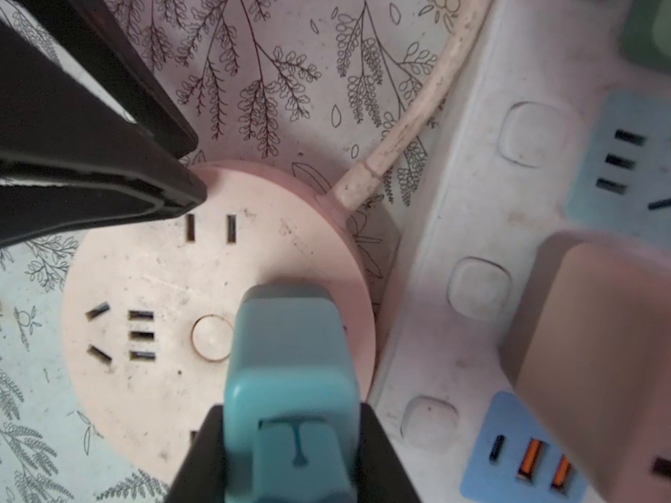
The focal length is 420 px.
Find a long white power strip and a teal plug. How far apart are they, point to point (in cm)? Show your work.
Long white power strip: pixel (540, 78), depth ~ 11.0 cm
Teal plug: pixel (293, 393), depth ~ 7.5 cm
Gap across the image ~ 9.0 cm
Depth gap = 11.0 - 7.5 = 3.5 cm
Straight-line distance = sqrt(gap across the image**2 + depth gap**2) = sqrt(9.0**2 + 3.5**2) = 9.7 cm
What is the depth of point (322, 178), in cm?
14.9
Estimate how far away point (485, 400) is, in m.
0.122
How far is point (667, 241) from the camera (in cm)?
11.2
